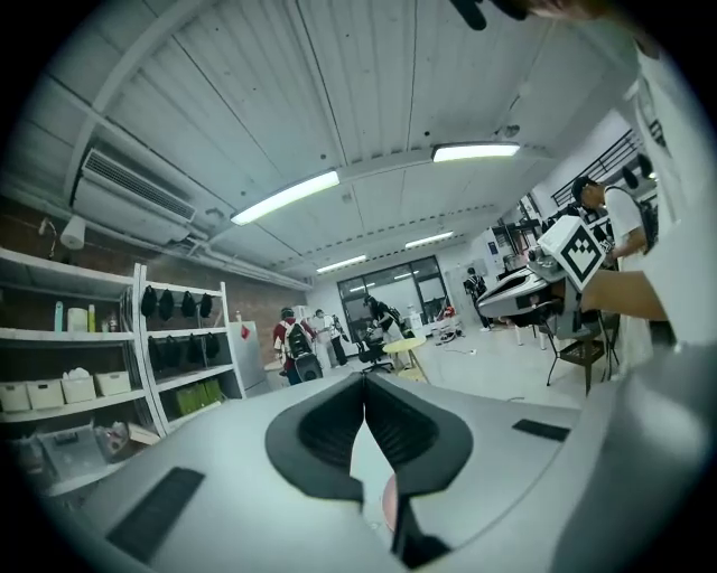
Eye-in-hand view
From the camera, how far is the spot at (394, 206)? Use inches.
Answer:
It's 110.5 in away.
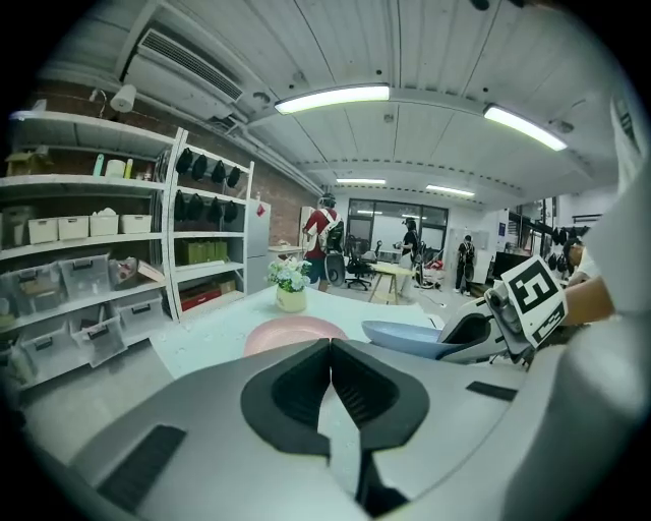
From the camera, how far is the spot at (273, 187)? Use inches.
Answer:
It's 123.8 in away.
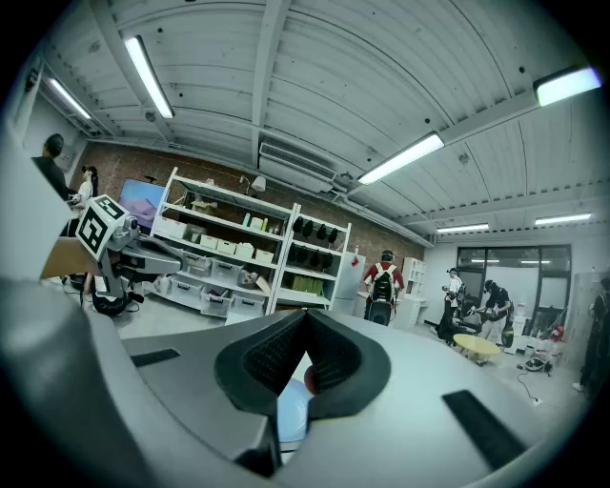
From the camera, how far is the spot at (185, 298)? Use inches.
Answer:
It's 63.1 in away.
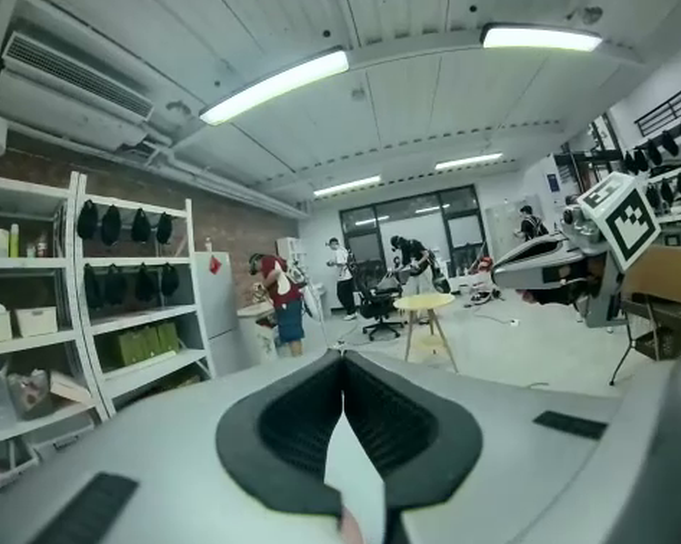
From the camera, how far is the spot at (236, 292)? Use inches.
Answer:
It's 124.0 in away.
